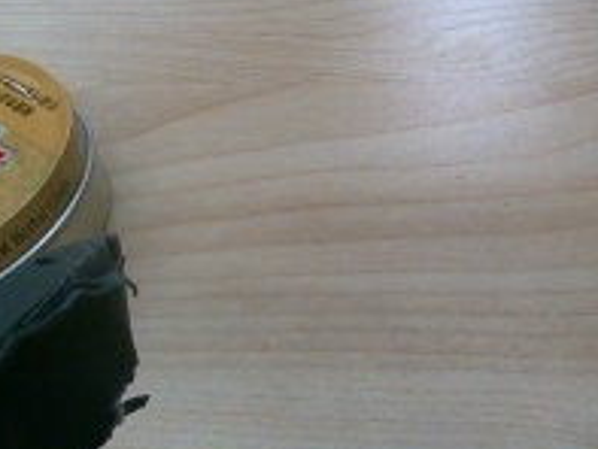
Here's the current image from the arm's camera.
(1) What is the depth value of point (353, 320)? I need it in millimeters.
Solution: roughly 130 mm
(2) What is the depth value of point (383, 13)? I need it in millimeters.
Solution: roughly 196 mm
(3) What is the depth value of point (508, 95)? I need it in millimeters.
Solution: roughly 166 mm
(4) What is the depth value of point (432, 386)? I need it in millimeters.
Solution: roughly 119 mm
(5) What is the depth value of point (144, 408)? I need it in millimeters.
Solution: roughly 125 mm
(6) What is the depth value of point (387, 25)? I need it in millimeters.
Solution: roughly 192 mm
